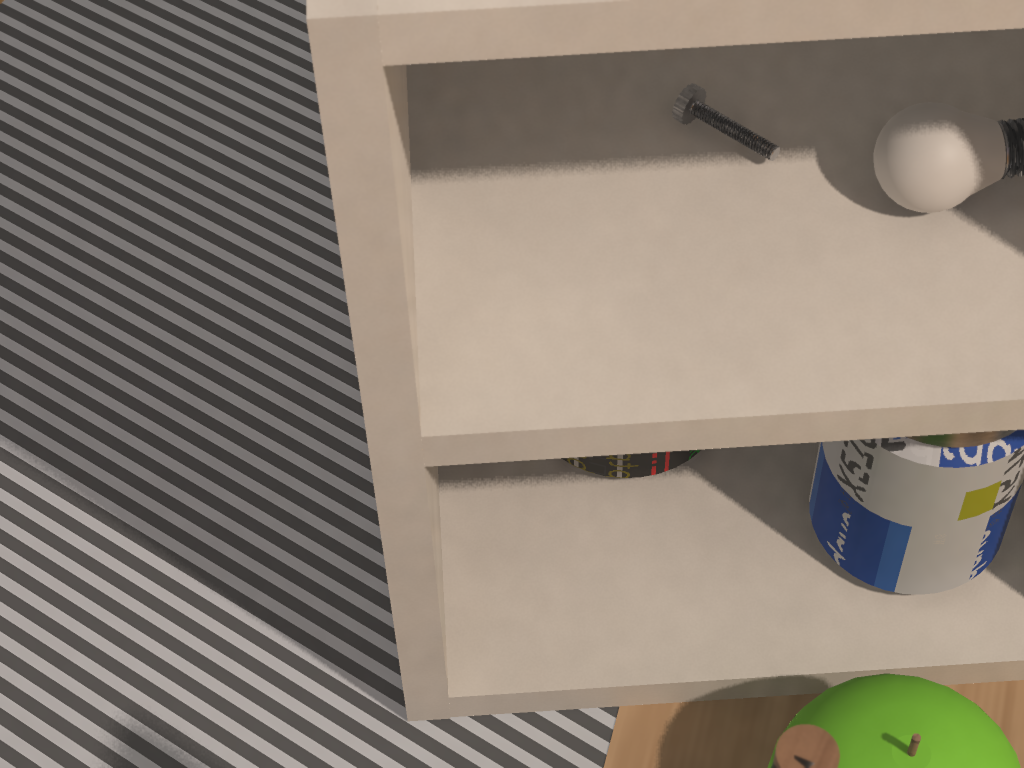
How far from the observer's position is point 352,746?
0.651 meters

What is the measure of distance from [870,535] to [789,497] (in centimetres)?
5.4

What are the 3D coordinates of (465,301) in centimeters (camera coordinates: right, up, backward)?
(-1.3, 2.3, -54.7)

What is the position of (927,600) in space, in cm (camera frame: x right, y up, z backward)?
(14.0, -7.3, -66.1)

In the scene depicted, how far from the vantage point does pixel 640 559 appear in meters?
0.673

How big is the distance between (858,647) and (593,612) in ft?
0.292

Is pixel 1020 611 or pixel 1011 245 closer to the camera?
pixel 1011 245

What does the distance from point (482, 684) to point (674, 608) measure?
0.070 m

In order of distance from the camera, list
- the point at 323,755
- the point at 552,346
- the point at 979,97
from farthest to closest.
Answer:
the point at 323,755
the point at 979,97
the point at 552,346

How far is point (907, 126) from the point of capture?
544mm

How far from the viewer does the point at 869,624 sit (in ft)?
2.154

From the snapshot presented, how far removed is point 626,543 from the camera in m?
0.677

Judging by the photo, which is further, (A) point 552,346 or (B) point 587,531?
(B) point 587,531

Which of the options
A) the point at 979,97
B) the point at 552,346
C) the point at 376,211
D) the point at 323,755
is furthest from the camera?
the point at 323,755

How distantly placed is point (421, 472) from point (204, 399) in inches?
8.72

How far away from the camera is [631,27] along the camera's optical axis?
0.405m

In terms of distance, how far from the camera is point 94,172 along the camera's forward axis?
0.803 m

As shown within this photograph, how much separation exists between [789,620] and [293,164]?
28.9cm

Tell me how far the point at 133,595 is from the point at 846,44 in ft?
1.007

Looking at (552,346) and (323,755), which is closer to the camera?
(552,346)

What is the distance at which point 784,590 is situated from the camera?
0.665 metres

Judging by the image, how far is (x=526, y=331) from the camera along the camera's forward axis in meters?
0.541

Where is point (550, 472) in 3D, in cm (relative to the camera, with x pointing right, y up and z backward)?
(1.4, -3.1, -69.5)
